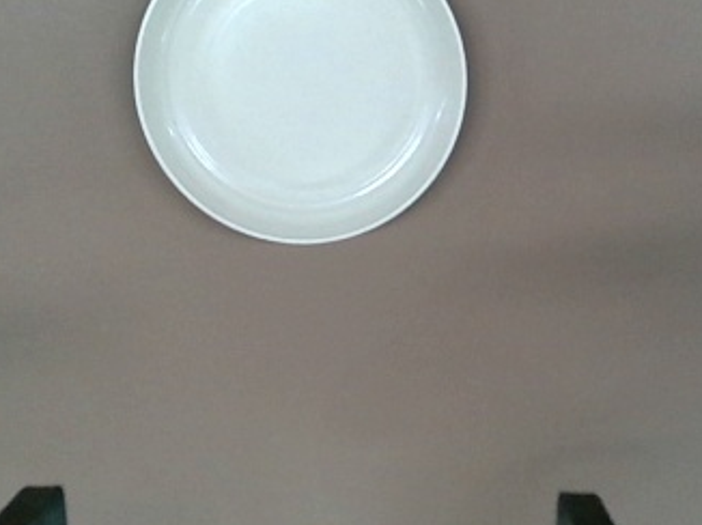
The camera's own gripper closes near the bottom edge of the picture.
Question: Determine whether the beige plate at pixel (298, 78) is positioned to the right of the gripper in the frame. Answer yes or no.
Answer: no

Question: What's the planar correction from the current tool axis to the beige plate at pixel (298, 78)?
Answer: left: 3.2 cm, up: 9.8 cm

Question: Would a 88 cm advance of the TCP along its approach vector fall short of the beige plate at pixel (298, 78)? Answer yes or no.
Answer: no

